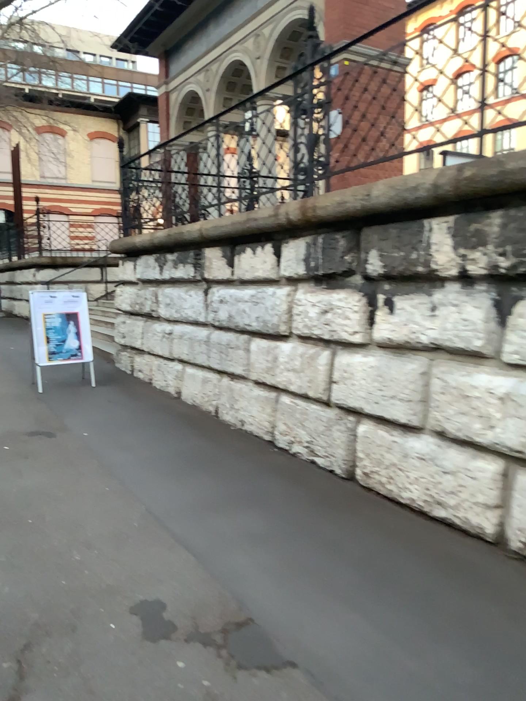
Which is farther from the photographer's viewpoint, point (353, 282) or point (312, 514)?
point (353, 282)

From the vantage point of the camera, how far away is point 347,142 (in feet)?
13.6

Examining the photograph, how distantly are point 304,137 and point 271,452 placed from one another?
8.07 feet

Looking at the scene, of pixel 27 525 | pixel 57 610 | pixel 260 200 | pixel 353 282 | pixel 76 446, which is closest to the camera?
pixel 57 610

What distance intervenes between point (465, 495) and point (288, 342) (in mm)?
1900

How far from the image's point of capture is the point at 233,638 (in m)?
2.32

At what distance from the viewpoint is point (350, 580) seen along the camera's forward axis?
270 centimetres

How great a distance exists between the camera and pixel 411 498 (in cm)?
340

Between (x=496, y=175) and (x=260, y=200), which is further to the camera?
(x=260, y=200)

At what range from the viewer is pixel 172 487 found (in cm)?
384

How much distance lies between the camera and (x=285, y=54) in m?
4.68

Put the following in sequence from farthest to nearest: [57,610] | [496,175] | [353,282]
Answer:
[353,282] → [496,175] → [57,610]

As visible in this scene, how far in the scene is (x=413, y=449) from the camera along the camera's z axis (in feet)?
11.2

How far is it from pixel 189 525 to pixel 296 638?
3.76 ft

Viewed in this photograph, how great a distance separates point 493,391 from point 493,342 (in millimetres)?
259

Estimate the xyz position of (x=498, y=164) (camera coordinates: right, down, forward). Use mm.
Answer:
(1143, -862, 2805)

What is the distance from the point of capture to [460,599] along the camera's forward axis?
8.32 feet

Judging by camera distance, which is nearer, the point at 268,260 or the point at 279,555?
the point at 279,555

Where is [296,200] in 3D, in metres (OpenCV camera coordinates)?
(0.26, -1.09, 4.44)

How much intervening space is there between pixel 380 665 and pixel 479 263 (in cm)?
198

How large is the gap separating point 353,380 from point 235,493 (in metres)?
1.07

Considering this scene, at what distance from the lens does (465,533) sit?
10.3 ft

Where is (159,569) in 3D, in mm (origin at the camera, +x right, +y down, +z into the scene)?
(-501, 1103, 2826)
